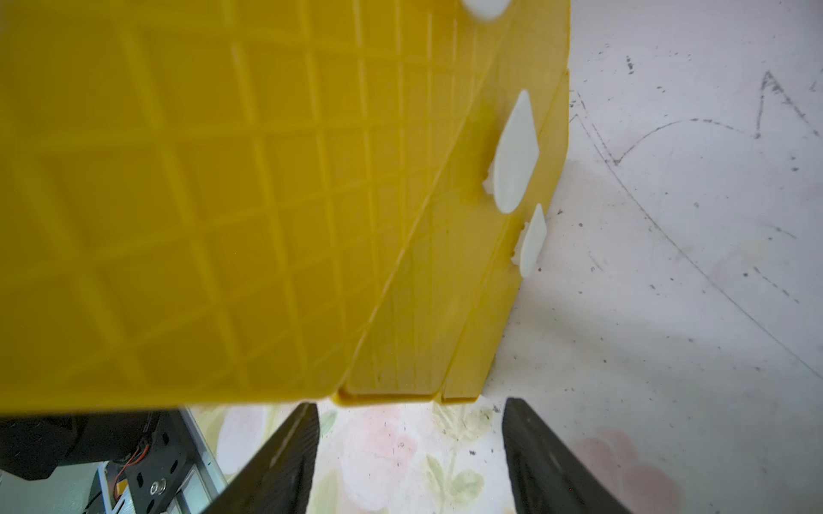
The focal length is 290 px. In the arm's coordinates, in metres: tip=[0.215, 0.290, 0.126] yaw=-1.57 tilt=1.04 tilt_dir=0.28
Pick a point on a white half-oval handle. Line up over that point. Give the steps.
White half-oval handle: pixel (518, 148)
Spot straight below the gripper: (409, 415)
Offset right in the image ≈ 0.050 m
Offset up in the image ≈ 0.083 m
Image right, in the arm's axes = (cos(yaw), sin(yaw)) = (cos(-1.57), sin(-1.57)) = (0.001, -1.000)
Image up, in the arm's axes = (-sin(yaw), cos(yaw)) = (1.000, 0.001)
Move = offset right * image right + offset up * image up = 0.050 * (0.001, -1.000) + 0.083 * (1.000, 0.001) = (0.083, -0.050) m
Goal = tip + move = (0.215, 0.290) + (0.083, -0.050) = (0.298, 0.240) m
Distance to move = sqrt(0.083^2 + (-0.050)^2) = 0.097 m
Lined up to begin with (within 0.02 m)? 0.097 >= 0.02, so no
